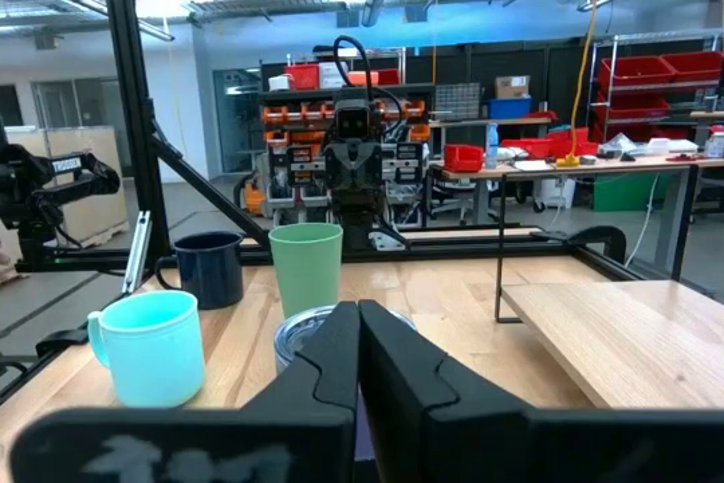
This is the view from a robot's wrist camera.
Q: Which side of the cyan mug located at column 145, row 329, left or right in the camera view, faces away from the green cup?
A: Left
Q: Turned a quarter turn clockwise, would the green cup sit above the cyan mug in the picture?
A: No
